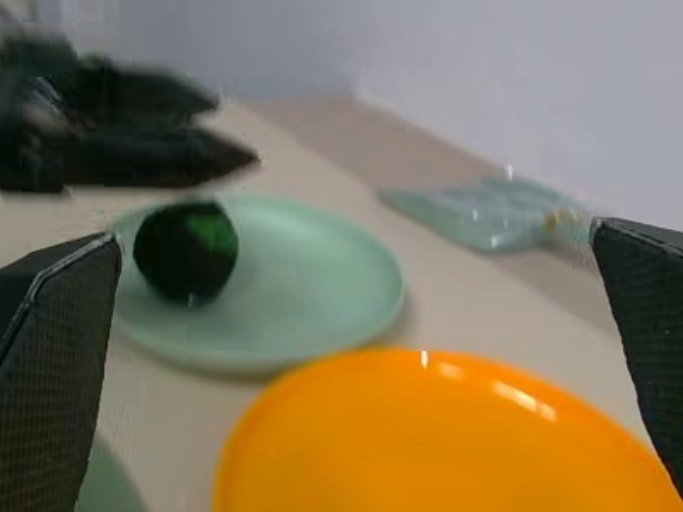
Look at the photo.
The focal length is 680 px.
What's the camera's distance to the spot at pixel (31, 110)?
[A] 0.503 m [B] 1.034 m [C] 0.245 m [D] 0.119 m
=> C
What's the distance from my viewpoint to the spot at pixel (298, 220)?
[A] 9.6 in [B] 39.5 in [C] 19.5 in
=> C
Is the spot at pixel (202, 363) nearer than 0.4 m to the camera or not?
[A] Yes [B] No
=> A
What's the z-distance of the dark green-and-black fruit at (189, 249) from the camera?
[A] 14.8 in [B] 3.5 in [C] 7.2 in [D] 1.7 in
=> A
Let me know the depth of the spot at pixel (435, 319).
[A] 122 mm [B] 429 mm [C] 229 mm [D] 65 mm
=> B
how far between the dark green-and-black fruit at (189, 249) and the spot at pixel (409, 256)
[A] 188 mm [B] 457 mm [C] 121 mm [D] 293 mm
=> A
